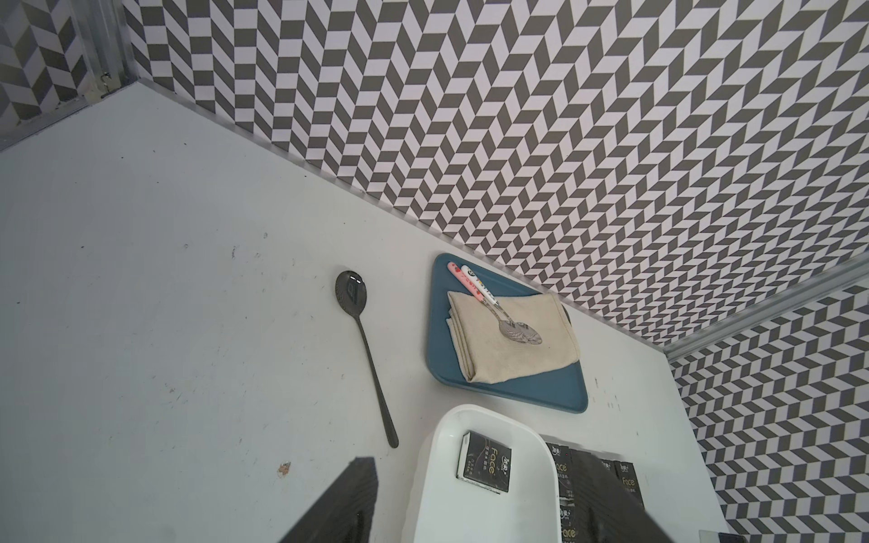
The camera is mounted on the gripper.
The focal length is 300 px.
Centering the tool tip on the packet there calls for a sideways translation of 36mm right.
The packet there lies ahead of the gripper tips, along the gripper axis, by 170mm.
